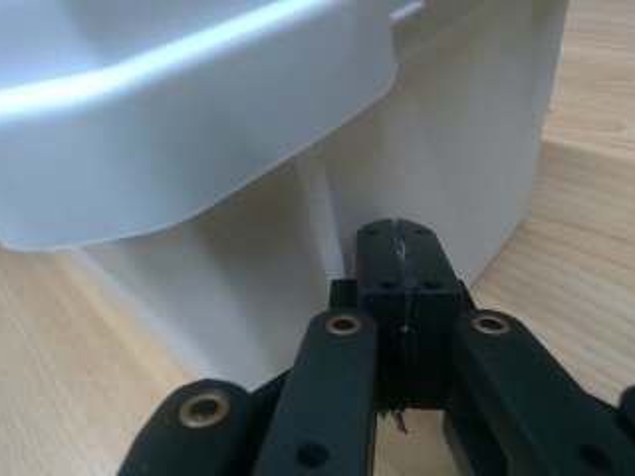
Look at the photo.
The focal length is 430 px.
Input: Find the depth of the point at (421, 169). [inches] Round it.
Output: 4 in
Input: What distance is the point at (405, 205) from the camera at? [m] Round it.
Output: 0.11 m
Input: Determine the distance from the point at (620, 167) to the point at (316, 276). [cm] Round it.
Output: 20 cm
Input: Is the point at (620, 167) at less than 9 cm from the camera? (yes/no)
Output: No
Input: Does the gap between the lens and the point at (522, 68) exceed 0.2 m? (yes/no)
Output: No
